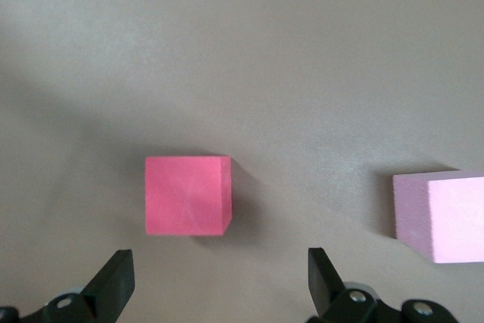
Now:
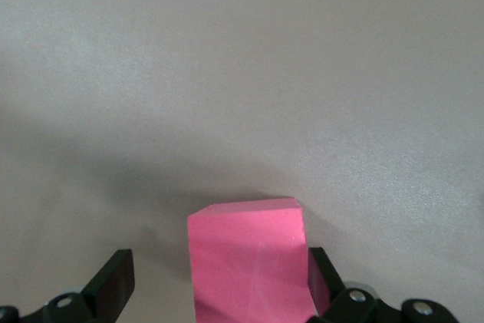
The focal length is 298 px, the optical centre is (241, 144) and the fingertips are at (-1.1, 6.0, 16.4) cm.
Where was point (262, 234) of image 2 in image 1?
[197, 178]
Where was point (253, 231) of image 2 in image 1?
[191, 175]
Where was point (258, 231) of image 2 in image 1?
[195, 176]
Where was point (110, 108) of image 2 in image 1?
[99, 78]
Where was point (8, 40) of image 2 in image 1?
[20, 15]
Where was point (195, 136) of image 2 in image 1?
[162, 105]
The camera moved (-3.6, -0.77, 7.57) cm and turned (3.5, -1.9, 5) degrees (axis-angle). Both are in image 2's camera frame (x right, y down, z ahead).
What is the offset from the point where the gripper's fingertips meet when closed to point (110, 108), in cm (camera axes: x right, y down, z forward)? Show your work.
In image 1: (99, 78)
Lens distortion: small
With the camera's turn undone = (99, 78) rotated by (-3.5, 1.9, -5) degrees = (108, 110)
Parallax in x = 108 − 110 = -2 px, too small to triangulate
Depth ≈ 22.8 cm
Right of the camera = (x − centre x) × depth / focal length = (110 − 241) × 22.8 / 298 = -10.0 cm
Down from the camera = (y − centre y) × depth / focal length = (108 − 144) × 22.8 / 298 = -2.8 cm
Offset = (right, down, depth) − fingertips = (-10.0, -2.8, 22.8) − (-1.1, 6.0, 16.4) = (-8.9, -8.8, 6.4) cm
Is that point where the fingertips would close? no
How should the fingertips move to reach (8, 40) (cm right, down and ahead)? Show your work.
In image 1: (20, 15)
Lens distortion: small
With the camera's turn undone = (20, 15) rotated by (-3.5, 1.9, -5) degrees = (30, 57)
Parallax in x = 30 − 8 = 22 px
Pixels from centre = 30 − 241 = -211 px
Depth = (focal length × move right − pixels from centre × move ahead) / parallax = (298 × (-3.6) − (-211) × 7.57) / 22 = (-1072.8 − (-1597.27)) / 22 = 524.47 / 22 = 23.8 cm
Right of the camera ≈ -18.9 cm
Down from the camera ≈ -8.5 cm
Offset = (right, down, depth) − fingertips = (-18.9, -8.5, 23.8) − (-1.1, 6.0, 16.4) = (-17.8, -14.5, 7.4) cm
Is that point where the fingertips would close? no
